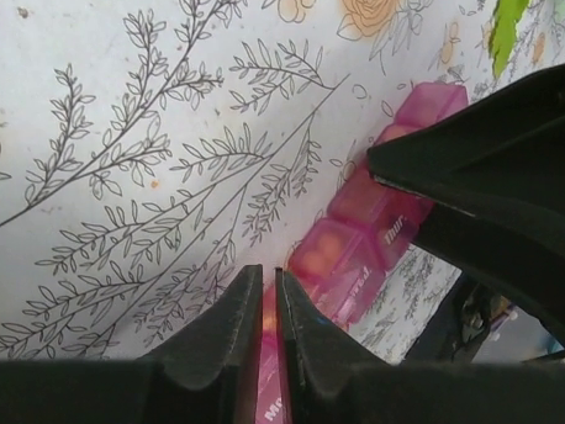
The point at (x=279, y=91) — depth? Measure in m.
Approximately 0.166 meters.
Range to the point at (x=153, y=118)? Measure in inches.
Approximately 5.2 inches.
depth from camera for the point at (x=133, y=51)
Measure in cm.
Approximately 12.3 centimeters.
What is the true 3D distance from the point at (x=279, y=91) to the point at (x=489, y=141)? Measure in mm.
Approximately 81 millimeters.
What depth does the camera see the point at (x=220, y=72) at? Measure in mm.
Approximately 145 millimeters.
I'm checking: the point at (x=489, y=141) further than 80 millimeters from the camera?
Yes.
